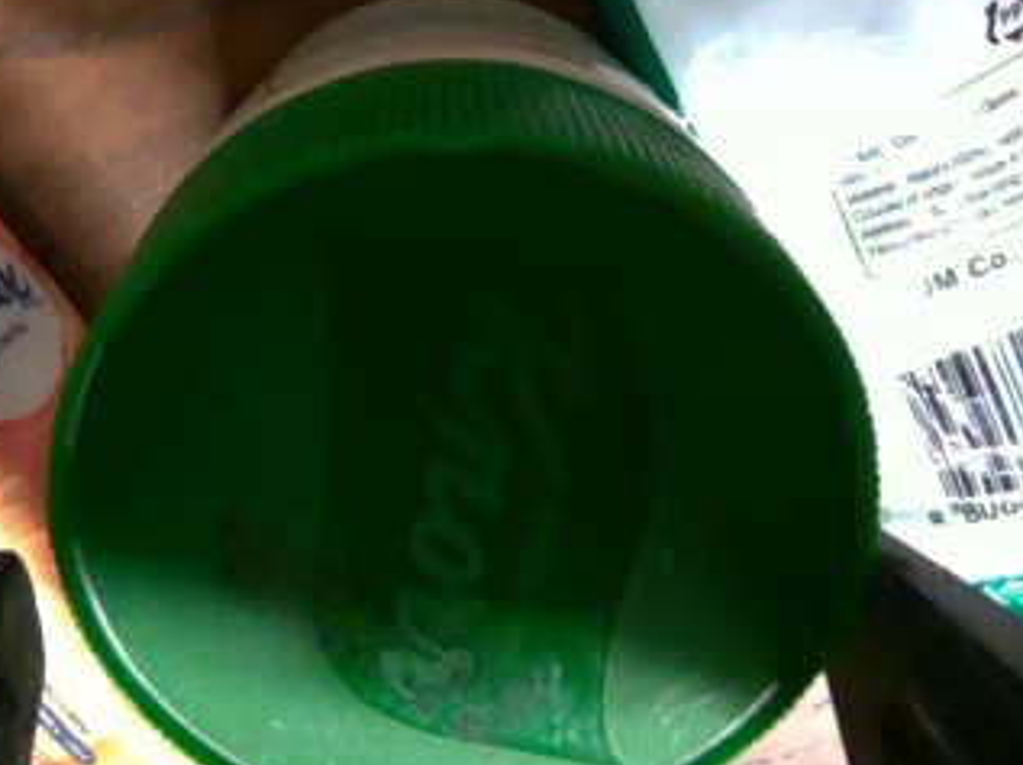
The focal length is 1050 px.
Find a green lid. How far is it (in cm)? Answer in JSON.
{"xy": [463, 463], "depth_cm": 8.5}
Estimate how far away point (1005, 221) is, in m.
0.147
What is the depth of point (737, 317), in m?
0.079
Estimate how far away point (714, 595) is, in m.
0.087
